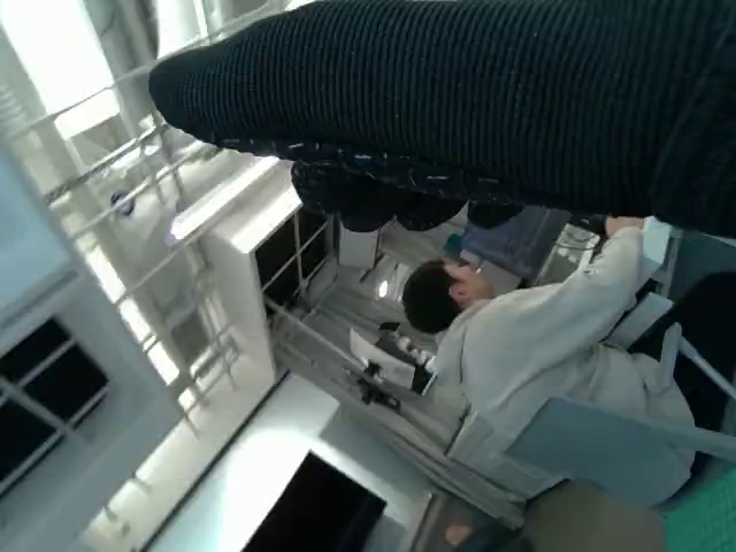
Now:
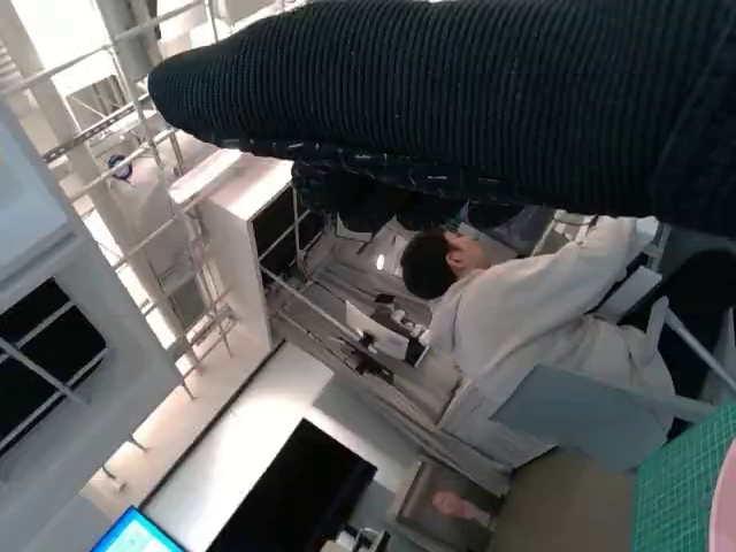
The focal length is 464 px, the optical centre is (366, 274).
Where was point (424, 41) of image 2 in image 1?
moved
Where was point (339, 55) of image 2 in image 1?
moved
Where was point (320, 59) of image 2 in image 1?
moved
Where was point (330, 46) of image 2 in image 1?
moved
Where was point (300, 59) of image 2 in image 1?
moved
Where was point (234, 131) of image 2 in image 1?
on the gripper
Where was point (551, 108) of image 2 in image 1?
on the gripper
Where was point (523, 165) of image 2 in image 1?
on the gripper
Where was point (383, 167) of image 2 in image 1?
on the gripper
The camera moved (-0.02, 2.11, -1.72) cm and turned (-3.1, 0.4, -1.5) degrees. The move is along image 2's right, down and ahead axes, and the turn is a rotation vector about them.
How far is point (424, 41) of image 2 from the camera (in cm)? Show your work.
Same point in image 1: it moved, so can't triangulate
Estimated depth ≈ 6.7 cm
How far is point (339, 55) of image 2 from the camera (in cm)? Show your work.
Same point in image 1: it moved, so can't triangulate
Estimated depth ≈ 7.2 cm
